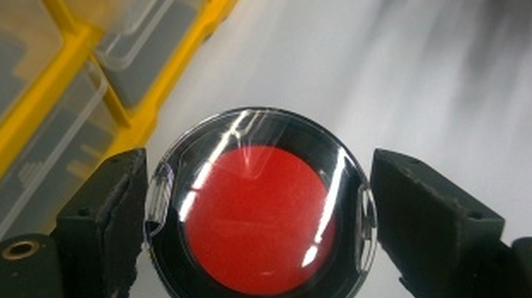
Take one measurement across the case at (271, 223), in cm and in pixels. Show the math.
Actual size ≈ 5.1 cm
Endpoints: (145, 223), (375, 223)
Size in pixels = 375 - 145 = 230 px
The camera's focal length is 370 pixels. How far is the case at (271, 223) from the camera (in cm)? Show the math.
Distance from the camera = focal length × actual size / size in pixels = 370 × 5.1 / 230 = 8.2 cm
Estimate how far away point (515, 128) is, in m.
0.281
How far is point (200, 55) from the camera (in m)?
0.308
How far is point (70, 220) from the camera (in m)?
0.065
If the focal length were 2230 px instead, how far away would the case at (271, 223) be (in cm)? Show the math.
Distance from the camera = focal length × actual size / size in pixels = 2230 × 5.1 / 230 = 49.4 cm
